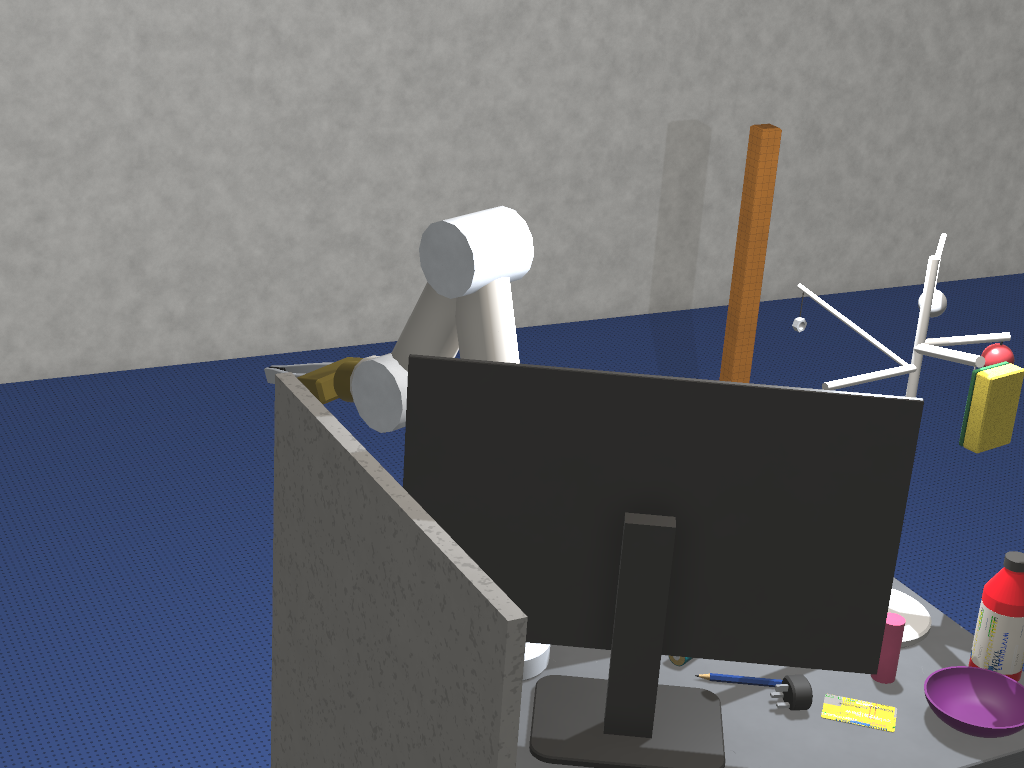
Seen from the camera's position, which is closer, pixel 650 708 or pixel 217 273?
pixel 650 708

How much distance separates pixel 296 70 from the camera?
177.35 inches

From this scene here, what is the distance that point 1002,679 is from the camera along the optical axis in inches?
80.85

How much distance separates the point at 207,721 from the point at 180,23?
1.963 metres

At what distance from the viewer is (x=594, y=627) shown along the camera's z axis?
1.908 m

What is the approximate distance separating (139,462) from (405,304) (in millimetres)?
1084

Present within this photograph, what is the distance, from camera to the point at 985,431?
1972 millimetres

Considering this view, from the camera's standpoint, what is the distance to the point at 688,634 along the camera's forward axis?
1.903 metres

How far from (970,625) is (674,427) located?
6.784 feet

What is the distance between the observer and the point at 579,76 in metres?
4.873

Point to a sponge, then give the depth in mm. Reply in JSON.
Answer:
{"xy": [991, 407], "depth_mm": 1962}

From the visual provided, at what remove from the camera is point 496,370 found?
1796mm

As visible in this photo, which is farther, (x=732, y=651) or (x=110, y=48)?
(x=110, y=48)

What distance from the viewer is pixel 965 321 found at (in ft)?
17.779

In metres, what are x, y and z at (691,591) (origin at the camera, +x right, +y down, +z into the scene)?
(0.199, 0.230, 1.882)

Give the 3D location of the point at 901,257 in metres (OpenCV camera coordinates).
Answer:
(1.295, -0.421, 5.650)

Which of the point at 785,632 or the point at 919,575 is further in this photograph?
the point at 919,575

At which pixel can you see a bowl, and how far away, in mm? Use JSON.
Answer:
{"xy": [976, 701], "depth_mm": 2052}

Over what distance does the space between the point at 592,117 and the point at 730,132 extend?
48.6 cm
